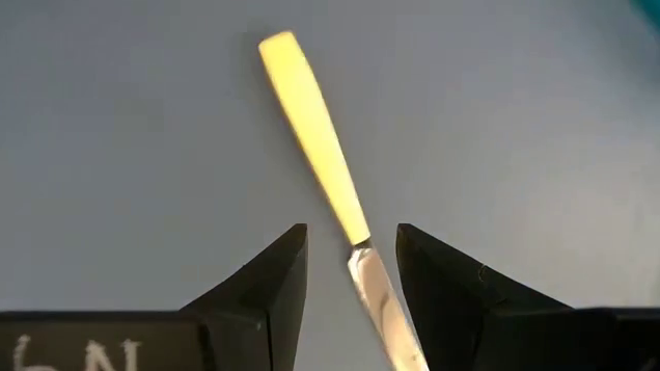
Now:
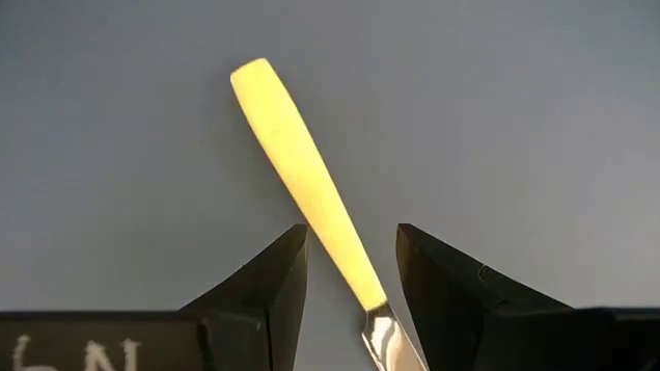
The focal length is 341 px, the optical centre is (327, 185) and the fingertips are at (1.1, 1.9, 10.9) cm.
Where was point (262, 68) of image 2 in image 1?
[288, 42]
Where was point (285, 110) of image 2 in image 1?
[310, 92]
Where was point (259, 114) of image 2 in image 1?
[287, 94]
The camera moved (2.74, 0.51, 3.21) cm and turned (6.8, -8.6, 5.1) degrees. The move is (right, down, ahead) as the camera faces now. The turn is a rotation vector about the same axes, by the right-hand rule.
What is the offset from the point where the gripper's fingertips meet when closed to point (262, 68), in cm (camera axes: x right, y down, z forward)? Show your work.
In image 1: (288, 42)
Lens distortion: small
Corrected for the turn = (288, 42) rotated by (-6.8, 8.6, -5.1) degrees = (330, 90)
Shift in x = 330 - 262 = 68 px
Pixels from centre = 330 - 327 = 3 px
Depth = (focal length * move right - pixels from centre * move ahead) / shift = (341 * 2.74 - 3 * 3.21) / 68 = (934.34 - 9.63) / 68 = 924.71 / 68 = 13.6 cm
Right of the camera = (x - centre x) * depth / focal length = (262 - 327) * 13.6 / 341 = -2.6 cm
Down from the camera = (y - centre y) * depth / focal length = (68 - 185) * 13.6 / 341 = -4.7 cm
Offset = (right, down, depth) - fingertips = (-2.6, -4.7, 13.6) - (1.1, 1.9, 10.9) = (-3.7, -6.6, 2.7) cm
Between the fingers? no
